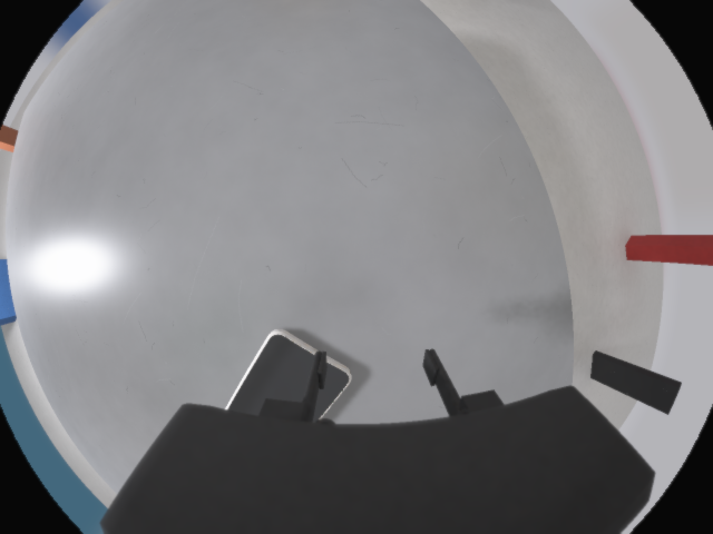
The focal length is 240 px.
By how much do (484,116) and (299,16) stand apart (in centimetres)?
22.8

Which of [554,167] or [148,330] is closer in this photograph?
[148,330]

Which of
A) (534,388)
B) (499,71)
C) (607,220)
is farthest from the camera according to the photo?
(607,220)

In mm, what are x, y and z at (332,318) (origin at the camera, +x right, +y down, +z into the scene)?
(-18, 38, 171)

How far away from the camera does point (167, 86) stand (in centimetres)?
13.8

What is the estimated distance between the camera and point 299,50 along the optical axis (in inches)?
6.04

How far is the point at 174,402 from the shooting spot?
15.7 centimetres

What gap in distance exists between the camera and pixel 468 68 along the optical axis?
0.570ft

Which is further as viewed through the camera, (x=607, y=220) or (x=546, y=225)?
(x=607, y=220)

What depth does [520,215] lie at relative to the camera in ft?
0.616

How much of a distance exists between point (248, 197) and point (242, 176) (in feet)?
0.061

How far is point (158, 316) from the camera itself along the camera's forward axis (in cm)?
15.3

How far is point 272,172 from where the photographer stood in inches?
6.30

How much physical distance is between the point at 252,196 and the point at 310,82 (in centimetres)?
11.2

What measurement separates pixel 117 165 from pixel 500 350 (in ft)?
1.413

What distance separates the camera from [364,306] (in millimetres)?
174

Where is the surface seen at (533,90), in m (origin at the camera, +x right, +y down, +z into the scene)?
(1.053, -1.053, 0.852)

